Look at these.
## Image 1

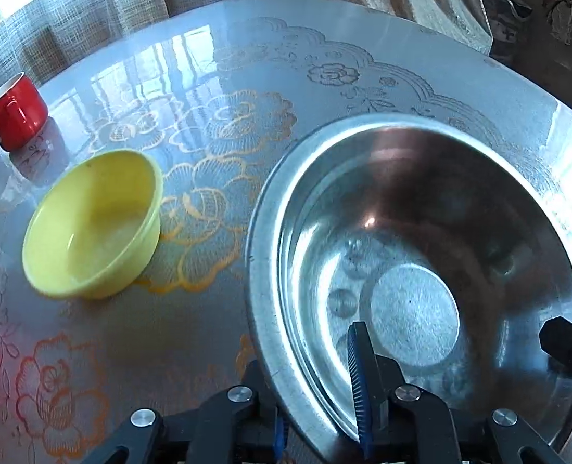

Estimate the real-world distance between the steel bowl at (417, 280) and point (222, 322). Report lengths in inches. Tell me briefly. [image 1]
The distance is about 4.4 in.
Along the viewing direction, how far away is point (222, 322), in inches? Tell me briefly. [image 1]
The depth is 6.8 in.
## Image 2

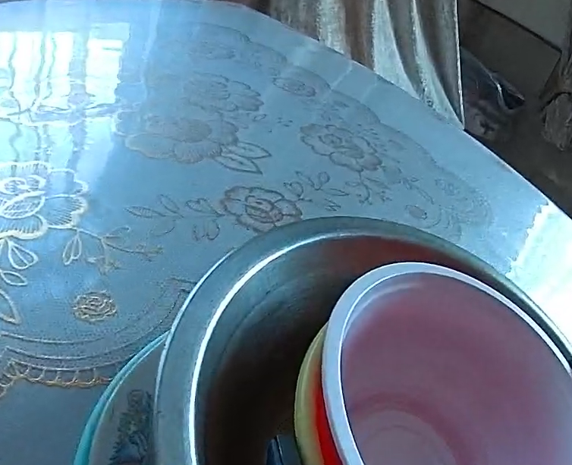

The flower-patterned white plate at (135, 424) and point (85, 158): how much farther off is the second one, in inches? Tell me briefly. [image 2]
7.0 in.
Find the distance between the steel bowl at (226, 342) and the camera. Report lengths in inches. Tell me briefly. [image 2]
That's 4.9 in.
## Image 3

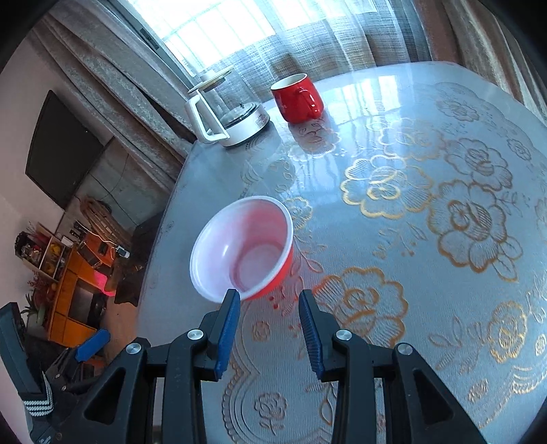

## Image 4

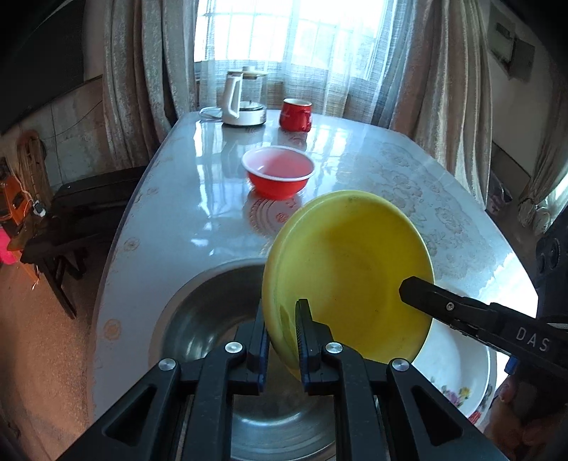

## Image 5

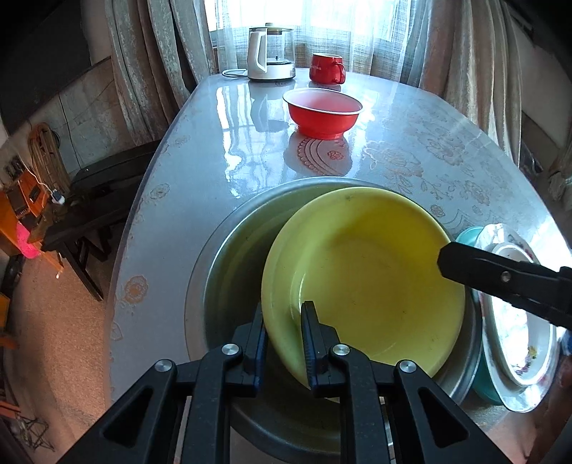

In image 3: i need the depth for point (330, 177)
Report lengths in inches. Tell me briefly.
10.2 in.
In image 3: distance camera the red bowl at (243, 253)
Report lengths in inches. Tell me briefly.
Its depth is about 9.9 in.
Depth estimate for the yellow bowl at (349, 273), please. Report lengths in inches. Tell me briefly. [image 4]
About 5.8 in from the camera.
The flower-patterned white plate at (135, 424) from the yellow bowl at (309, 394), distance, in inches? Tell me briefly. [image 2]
~2.3 in
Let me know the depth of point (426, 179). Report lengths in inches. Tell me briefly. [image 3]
The depth is 7.4 in.
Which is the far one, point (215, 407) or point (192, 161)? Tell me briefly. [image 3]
Point (192, 161).
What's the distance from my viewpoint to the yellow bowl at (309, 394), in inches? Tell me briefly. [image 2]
Approximately 4.3 in.
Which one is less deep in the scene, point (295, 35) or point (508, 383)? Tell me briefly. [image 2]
point (508, 383)
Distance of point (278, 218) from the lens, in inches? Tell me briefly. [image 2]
Point (278, 218) sits about 12.5 in away.
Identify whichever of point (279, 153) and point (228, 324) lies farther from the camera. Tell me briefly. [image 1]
It's point (279, 153).
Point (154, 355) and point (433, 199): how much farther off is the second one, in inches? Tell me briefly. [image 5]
I'd say 3.6 in.
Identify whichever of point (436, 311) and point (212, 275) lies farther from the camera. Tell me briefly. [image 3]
Point (212, 275) is the more distant one.
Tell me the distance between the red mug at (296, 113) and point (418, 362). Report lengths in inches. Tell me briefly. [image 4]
It comes to 23.4 in.
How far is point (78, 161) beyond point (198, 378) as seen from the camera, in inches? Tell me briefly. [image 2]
Approximately 7.7 in.
